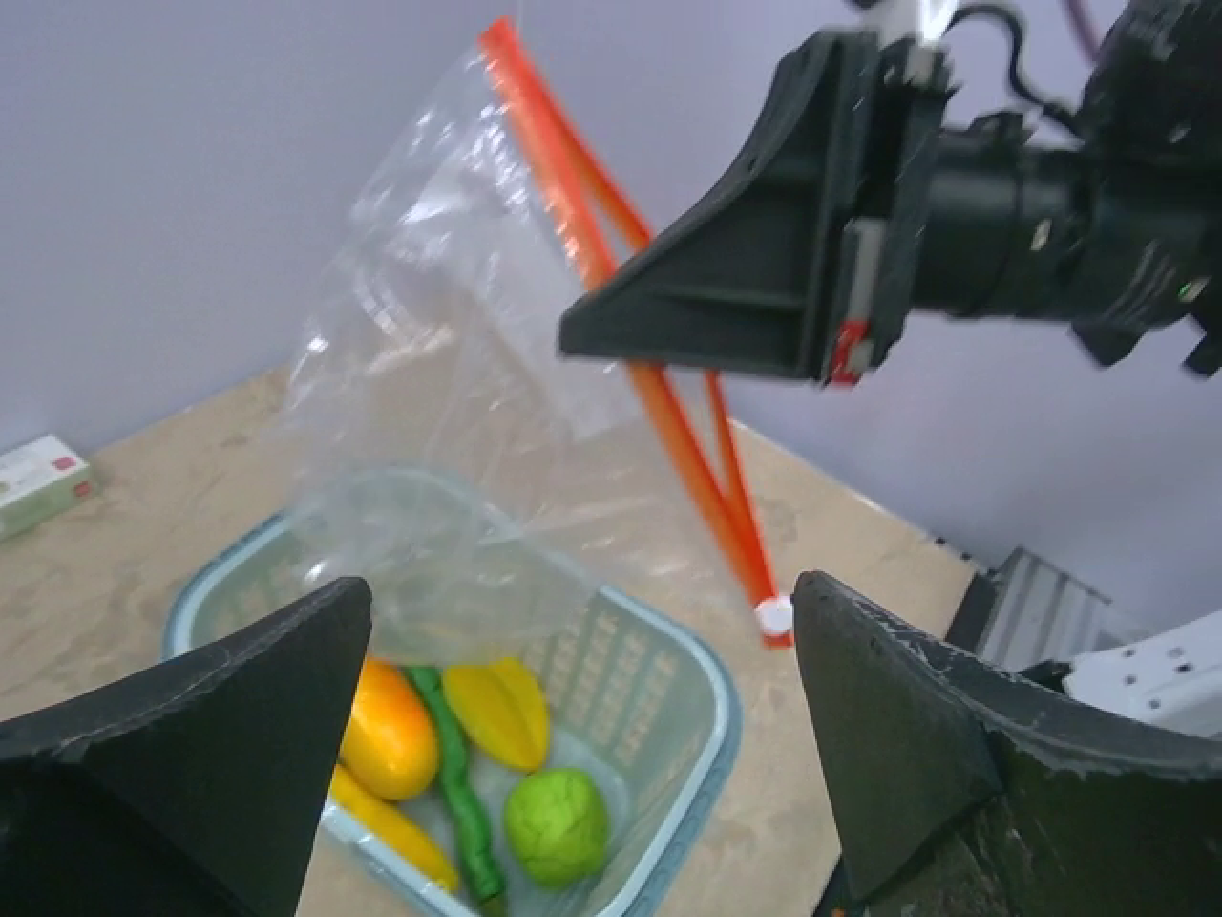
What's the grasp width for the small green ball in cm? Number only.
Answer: 6.3
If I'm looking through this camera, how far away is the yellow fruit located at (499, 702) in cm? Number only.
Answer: 51.6
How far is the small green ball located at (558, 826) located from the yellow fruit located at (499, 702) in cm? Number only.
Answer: 9.9
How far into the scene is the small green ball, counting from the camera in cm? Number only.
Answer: 44.8
